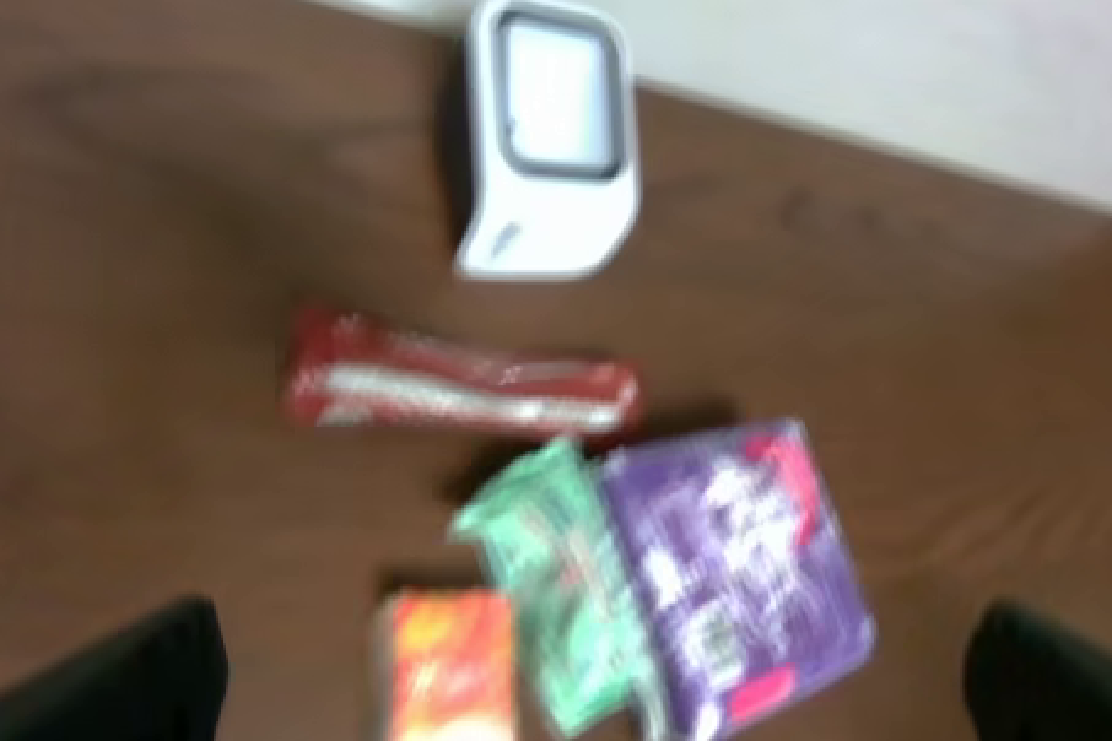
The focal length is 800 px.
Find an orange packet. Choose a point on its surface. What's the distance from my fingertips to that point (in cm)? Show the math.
Where the fingertips would meet: at (589, 641), depth ~ 9.5 cm
Orange packet: at (445, 636), depth ~ 31.4 cm
Ahead = object depth - fingertip depth = 31.4 - 9.5 = 21.9 cm
Right of the fingertips ~ -5.9 cm
Down from the fingertips ~ 7.6 cm
Straight-line distance = sqrt(ahead**2 + right**2 + down**2) = sqrt(21.9**2 + (-5.9)**2 + 7.6**2) = 23.9 cm
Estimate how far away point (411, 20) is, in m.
0.468
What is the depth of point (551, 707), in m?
0.329
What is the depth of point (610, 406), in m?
0.400
